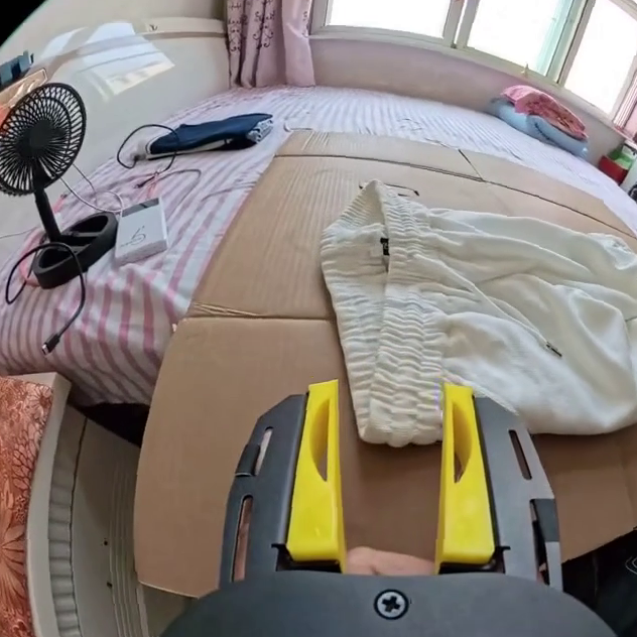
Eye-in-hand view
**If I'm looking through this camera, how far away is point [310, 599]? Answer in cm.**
roughly 3.7 centimetres

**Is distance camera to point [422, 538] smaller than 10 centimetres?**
no

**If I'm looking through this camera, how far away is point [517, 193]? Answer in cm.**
roughly 60.2 centimetres

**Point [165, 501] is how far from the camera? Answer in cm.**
roughly 19.5 centimetres

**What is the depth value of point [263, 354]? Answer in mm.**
roughly 288 millimetres

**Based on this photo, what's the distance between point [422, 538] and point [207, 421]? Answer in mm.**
roughly 212 millimetres

